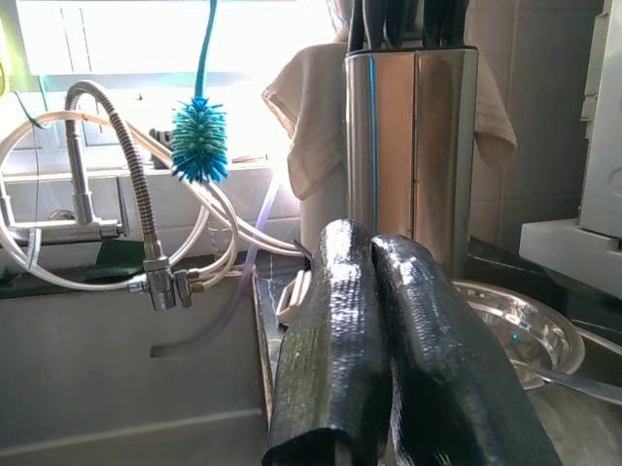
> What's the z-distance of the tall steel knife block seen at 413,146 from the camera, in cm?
Approx. 32.3 cm.
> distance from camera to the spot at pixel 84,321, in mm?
Approx. 506 mm.
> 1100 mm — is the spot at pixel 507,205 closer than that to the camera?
Yes.
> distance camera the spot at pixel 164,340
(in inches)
Approx. 20.8 in.
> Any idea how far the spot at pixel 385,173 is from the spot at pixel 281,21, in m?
Approx. 0.346 m.
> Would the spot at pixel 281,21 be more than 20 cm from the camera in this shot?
Yes.
